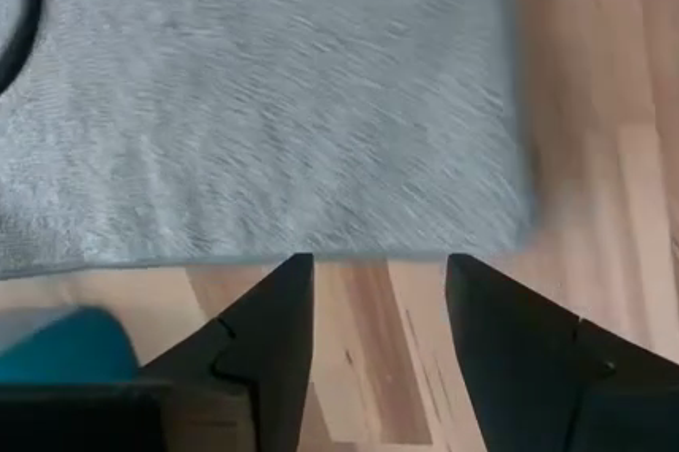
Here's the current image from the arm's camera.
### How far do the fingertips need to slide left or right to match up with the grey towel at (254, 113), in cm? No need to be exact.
Left: 4 cm

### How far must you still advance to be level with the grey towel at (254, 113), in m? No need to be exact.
About 0.09 m

